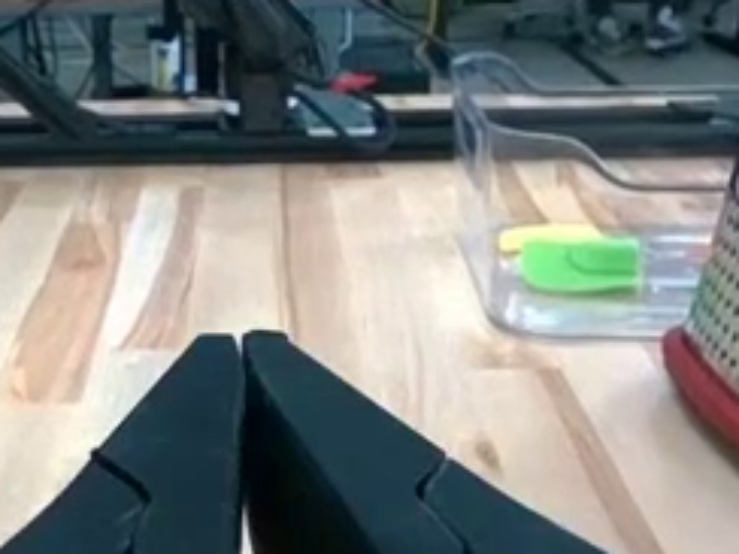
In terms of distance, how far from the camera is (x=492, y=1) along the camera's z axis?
3.859 metres

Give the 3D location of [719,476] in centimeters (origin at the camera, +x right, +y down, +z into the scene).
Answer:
(13.0, 7.6, 41.5)

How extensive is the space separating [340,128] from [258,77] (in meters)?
0.072

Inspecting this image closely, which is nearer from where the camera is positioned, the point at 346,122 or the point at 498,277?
the point at 498,277

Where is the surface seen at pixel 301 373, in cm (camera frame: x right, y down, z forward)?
(-0.7, 0.9, 9.3)

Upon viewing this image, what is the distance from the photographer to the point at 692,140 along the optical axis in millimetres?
775

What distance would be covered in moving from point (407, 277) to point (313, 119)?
0.771 ft

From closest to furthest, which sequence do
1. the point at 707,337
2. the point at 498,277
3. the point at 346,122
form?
the point at 707,337 < the point at 498,277 < the point at 346,122

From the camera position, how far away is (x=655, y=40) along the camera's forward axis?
3.930 metres

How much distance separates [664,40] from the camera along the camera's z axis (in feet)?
12.937

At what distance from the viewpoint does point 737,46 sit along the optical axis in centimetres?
393.4

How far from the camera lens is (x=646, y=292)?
55.5cm

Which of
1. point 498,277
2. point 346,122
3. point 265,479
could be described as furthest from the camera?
point 346,122

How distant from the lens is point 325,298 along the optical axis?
541 millimetres

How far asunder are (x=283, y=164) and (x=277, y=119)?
0.121ft

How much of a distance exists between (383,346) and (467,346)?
1.60 inches

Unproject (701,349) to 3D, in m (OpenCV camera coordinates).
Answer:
(0.135, 0.030, 0.448)

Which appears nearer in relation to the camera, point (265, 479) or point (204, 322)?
point (265, 479)

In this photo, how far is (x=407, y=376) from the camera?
1.540ft

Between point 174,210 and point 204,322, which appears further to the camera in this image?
point 174,210

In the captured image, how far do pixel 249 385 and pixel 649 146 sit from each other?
72.9 centimetres

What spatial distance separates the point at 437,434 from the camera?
43.0 centimetres

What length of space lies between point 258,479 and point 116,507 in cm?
2.6
